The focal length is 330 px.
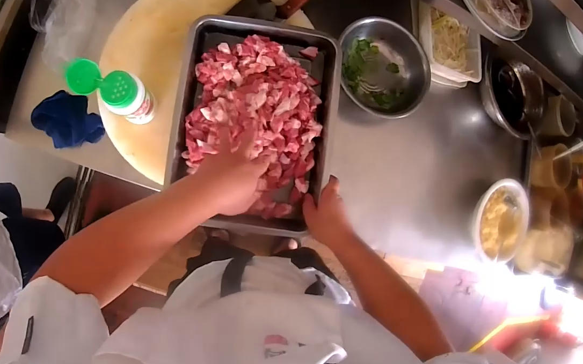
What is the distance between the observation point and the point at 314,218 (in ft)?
1.903

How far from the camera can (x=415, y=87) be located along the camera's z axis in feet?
2.313

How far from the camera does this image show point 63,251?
31.9cm

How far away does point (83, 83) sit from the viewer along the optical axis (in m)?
0.400

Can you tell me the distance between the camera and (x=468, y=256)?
882 mm

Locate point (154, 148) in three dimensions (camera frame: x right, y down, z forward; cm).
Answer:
(-26.4, -6.5, 60.0)

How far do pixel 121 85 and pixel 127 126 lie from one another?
0.178m

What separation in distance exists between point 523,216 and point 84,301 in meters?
1.023

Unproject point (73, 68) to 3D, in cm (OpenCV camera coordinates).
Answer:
(-31.1, -16.3, 37.9)

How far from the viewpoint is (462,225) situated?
2.748ft

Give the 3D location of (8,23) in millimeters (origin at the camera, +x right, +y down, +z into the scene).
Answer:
(-640, -364, 480)

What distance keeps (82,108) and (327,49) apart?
54.7 centimetres

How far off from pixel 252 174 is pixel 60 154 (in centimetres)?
50.1

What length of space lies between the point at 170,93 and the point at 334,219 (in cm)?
39.2

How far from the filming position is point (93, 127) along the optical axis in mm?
617

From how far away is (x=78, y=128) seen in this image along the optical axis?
610 millimetres

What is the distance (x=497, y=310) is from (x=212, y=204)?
8.488 feet

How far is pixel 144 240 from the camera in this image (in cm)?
37.3
